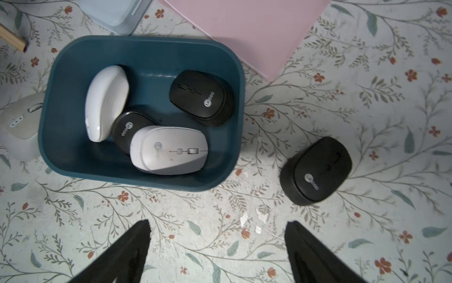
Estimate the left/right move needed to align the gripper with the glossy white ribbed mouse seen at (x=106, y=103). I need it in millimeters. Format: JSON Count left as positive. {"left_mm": 154}
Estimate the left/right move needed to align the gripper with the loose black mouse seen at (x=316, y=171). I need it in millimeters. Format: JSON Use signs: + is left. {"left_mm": -121}
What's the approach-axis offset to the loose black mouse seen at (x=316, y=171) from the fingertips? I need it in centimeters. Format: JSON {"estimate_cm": 10}
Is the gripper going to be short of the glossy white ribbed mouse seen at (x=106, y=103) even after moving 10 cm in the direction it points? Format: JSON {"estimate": true}
